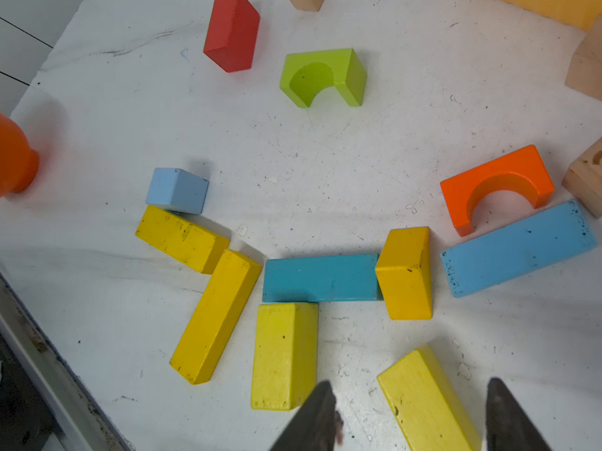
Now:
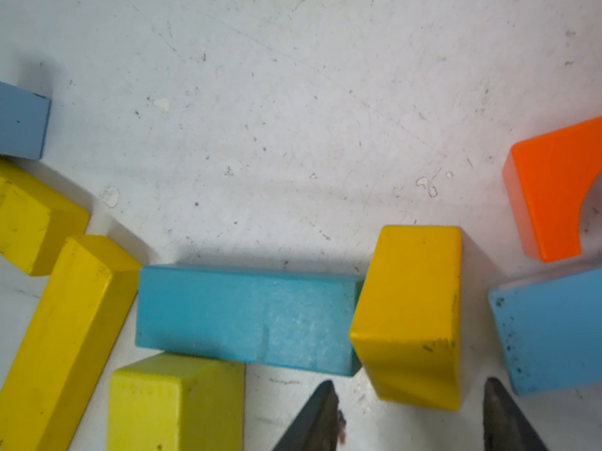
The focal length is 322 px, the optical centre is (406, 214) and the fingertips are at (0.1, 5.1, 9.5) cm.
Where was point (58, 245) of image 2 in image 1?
[218, 255]
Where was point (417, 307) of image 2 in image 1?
[405, 256]
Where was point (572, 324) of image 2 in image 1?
[474, 259]
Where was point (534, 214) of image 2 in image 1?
[449, 209]
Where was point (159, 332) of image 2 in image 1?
[275, 291]
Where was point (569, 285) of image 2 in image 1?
[472, 242]
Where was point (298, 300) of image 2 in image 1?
[349, 265]
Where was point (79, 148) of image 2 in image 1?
[224, 205]
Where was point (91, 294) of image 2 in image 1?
[237, 277]
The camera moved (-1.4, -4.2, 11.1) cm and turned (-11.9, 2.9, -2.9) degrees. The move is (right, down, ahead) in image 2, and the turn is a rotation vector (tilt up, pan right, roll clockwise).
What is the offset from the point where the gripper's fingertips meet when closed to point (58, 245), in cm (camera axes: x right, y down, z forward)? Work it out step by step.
In image 1: (218, 255)
Lens distortion: small
With the camera's turn undone = (218, 255) rotated by (11.9, -2.9, 2.9) degrees = (196, 178)
Disparity in x = 196 - 58 = 138 px
Pixels from centre = 196 - 406 = -210 px
Depth = (focal length · move right - pixels from centre · move ahead) / disparity = (322 · (-1.4) - (-210) · 11.1) / 138 = (-450.8 - (-2331)) / 138 = 1880.2 / 138 = 13.6 cm
Right of the camera = (x - centre x) · depth / focal length = (58 - 406) · 13.6 / 322 = -14.7 cm
Down from the camera = (y - centre y) · depth / focal length = (245 - 214) · 13.6 / 322 = 1.3 cm
Offset = (right, down, depth) - fingertips = (-14.7, 1.3, 13.6) - (0.1, 5.1, 9.5) = (-14.8, -3.8, 4.1) cm
Would the fingertips close on that exact spot? no
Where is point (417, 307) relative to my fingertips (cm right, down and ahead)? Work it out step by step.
In image 1: (405, 256)
Lens distortion: small
With the camera's turn undone = (405, 256) rotated by (11.9, -2.9, 2.9) degrees = (388, 188)
Disparity in y = 188 - 307 = -119 px
Pixels from centre = 188 - 214 = -26 px
Depth = (focal length · move down - pixels from centre · move ahead) / disparity = (322 · (-4.2) - (-26) · 11.1) / (-119) = (-1352.4 - (-288.6)) / (-119) = -1063.8 / (-119) = 8.9 cm
Right of the camera ≈ 0.3 cm
Down from the camera ≈ 2.4 cm
Offset = (right, down, depth) - fingertips = (0.3, 2.4, 8.9) - (0.1, 5.1, 9.5) = (0.2, -2.7, -0.6) cm
Would the fingertips close on that exact spot? no
